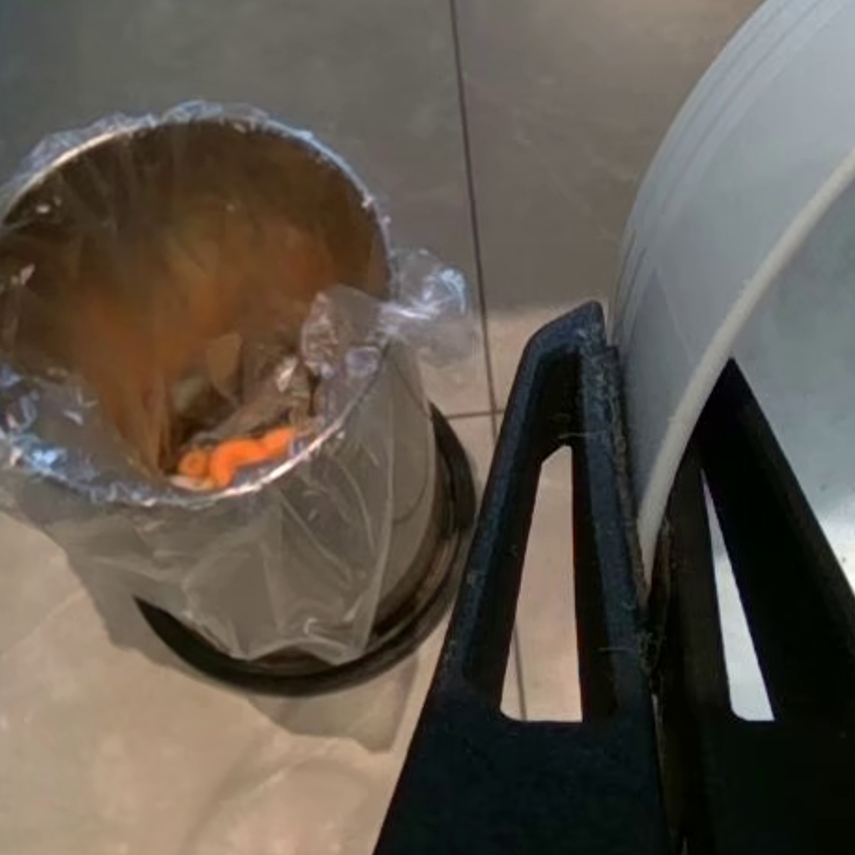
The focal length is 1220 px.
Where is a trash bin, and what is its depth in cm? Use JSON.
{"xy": [182, 322], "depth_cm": 68.2}
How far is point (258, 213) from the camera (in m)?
0.616
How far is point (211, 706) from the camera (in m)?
0.753
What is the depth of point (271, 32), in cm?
95.7
